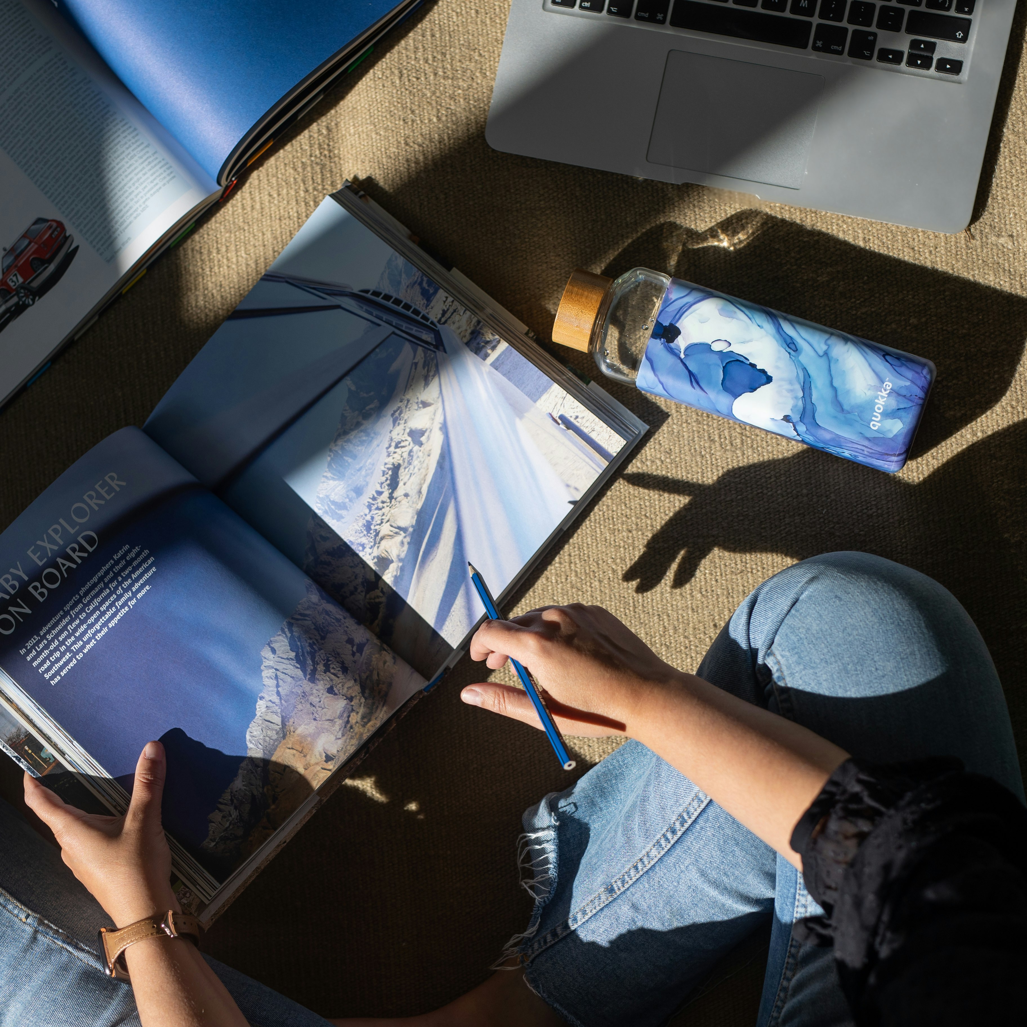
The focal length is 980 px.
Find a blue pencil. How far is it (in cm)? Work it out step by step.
Position in the image: (525, 676)
Edge pixels: (469, 563), (570, 768)
Apparent span = sqrt((570 - 469)^2 + (768 - 563)^2) = 229 px
Real span: about 13.4 cm
Distance from the camera = focal length * real span / apparent span = 980 * 13.4 / 229 = 57.3 cm
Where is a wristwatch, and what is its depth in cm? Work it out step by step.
Position in the image: (141, 933)
Edge pixels: (104, 953), (195, 917)
Apparent span = sqrt((195 - 104)^2 + (953 - 917)^2) = 98 px
Real span: about 6.1 cm
Distance from the camera = focal length * real span / apparent span = 980 * 6.1 / 98 = 61.0 cm
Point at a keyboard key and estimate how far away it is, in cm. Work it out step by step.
Position in the image: (938, 26)
Edge pixels: (906, 22), (968, 31)
Apparent span = sqrt((968 - 906)^2 + (31 - 22)^2) = 63 px
Real span: about 4.0 cm
Distance from the camera = focal length * real span / apparent span = 980 * 4.0 / 63 = 62.2 cm
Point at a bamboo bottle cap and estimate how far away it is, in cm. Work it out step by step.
Position in the image: (579, 308)
Edge pixels: (566, 345), (592, 273)
Apparent span = sqrt((592 - 566)^2 + (345 - 273)^2) = 77 px
Real span: about 4.9 cm
Distance from the camera = focal length * real span / apparent span = 980 * 4.9 / 77 = 62.4 cm
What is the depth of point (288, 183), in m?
0.704
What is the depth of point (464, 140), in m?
0.685
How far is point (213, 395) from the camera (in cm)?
68.4
